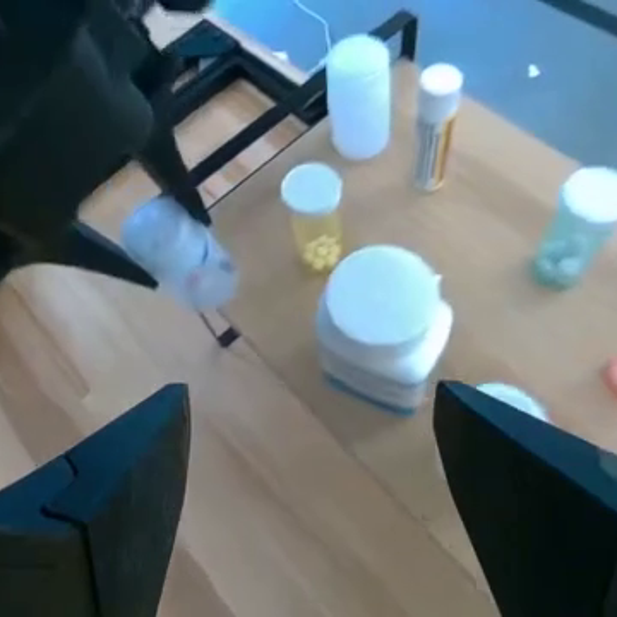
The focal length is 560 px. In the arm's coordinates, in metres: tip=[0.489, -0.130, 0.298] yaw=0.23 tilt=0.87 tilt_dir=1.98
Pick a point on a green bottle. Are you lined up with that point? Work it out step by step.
Green bottle: pixel (575, 223)
Going straight down, the gripper lands at: (378, 545)
Gap right in the image ~ 0.097 m
Gap up in the image ~ 0.106 m
Image right, in the arm's axes = (cos(yaw), sin(yaw)) = (cos(0.23), sin(0.23)) = (0.974, 0.228)
Image up, in the arm's axes = (-sin(yaw), cos(yaw)) = (-0.228, 0.974)
Move = gap right * image right + gap up * image up = 0.097 * (0.974, 0.228) + 0.106 * (-0.228, 0.974) = (0.070, 0.125) m
Goal = tip + move = (0.489, -0.130) + (0.070, 0.125) = (0.559, -0.005) m
Distance to move = sqrt(0.070**2 + 0.125**2) = 0.143 m
Lined up (within 0.02 m)? 0.143 >= 0.02, so no
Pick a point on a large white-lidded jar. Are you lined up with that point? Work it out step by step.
Large white-lidded jar: pixel (383, 326)
Going straight down, the gripper lands at: (378, 545)
Gap right in the image ~ 0.014 m
Gap up in the image ~ 0.050 m
Image right, in the arm's axes = (cos(yaw), sin(yaw)) = (cos(0.23), sin(0.23)) = (0.974, 0.228)
Image up, in the arm's axes = (-sin(yaw), cos(yaw)) = (-0.228, 0.974)
Move = gap right * image right + gap up * image up = 0.014 * (0.974, 0.228) + 0.050 * (-0.228, 0.974) = (0.002, 0.052) m
Goal = tip + move = (0.489, -0.130) + (0.002, 0.052) = (0.491, -0.078) m
Distance to move = sqrt(0.002**2 + 0.052**2) = 0.052 m
Lined up (within 0.02 m)? 0.052 >= 0.02, so no
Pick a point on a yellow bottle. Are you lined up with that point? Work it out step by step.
Yellow bottle: pixel (311, 216)
Going straight down, the gripper lands at: (378, 545)
Gap right in the image ~ -0.012 m
Gap up in the image ~ 0.119 m
Image right, in the arm's axes = (cos(yaw), sin(yaw)) = (cos(0.23), sin(0.23)) = (0.974, 0.228)
Image up, in the arm's axes = (-sin(yaw), cos(yaw)) = (-0.228, 0.974)
Move = gap right * image right + gap up * image up = -0.012 * (0.974, 0.228) + 0.119 * (-0.228, 0.974) = (-0.039, 0.113) m
Goal = tip + move = (0.489, -0.130) + (-0.039, 0.113) = (0.450, -0.017) m
Distance to move = sqrt((-0.039)**2 + 0.113**2) = 0.120 m
Lined up (within 0.02 m)? 0.120 >= 0.02, so no
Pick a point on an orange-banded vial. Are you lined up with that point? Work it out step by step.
Orange-banded vial: pixel (439, 119)
Going straight down, the gripper lands at: (378, 545)
Gap right in the image ~ 0.050 m
Gap up in the image ~ 0.165 m
Image right, in the arm's axes = (cos(yaw), sin(yaw)) = (cos(0.23), sin(0.23)) = (0.974, 0.228)
Image up, in the arm's axes = (-sin(yaw), cos(yaw)) = (-0.228, 0.974)
Move = gap right * image right + gap up * image up = 0.050 * (0.974, 0.228) + 0.165 * (-0.228, 0.974) = (0.011, 0.172) m
Goal = tip + move = (0.489, -0.130) + (0.011, 0.172) = (0.500, 0.042) m
Distance to move = sqrt(0.011**2 + 0.172**2) = 0.172 m
Lined up (within 0.02 m)? 0.172 >= 0.02, so no
